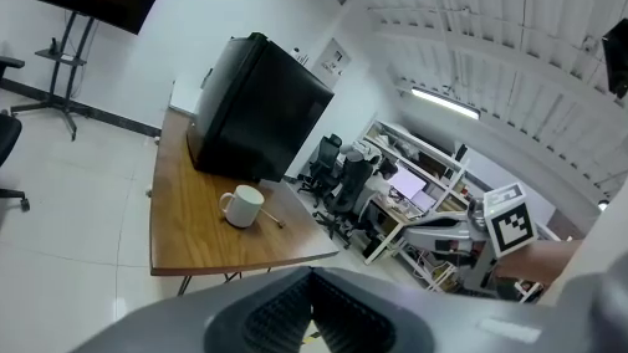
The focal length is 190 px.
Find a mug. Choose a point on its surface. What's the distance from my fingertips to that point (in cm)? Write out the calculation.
Where the fingertips would meet: pixel (317, 265), depth ≈ 11.0 cm
Mug: pixel (243, 206), depth ≈ 46.3 cm
Ahead = object depth - fingertip depth = 46.3 - 11.0 = 35.3 cm
Right of the fingertips ≈ -16.5 cm
Down from the fingertips ≈ 1.9 cm
Total distance = √(ahead² + right² + down²) = √(35.3² + (-16.5)² + 1.9²) = 39.0 cm
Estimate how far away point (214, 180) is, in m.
0.62
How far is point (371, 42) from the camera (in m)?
2.50
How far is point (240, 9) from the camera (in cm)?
153.5
